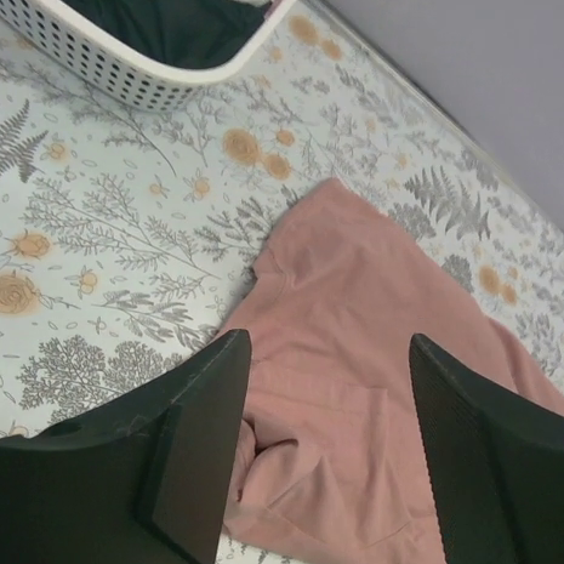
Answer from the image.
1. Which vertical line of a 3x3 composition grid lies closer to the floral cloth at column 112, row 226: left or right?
left
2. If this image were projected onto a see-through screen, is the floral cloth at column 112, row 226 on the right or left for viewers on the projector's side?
left
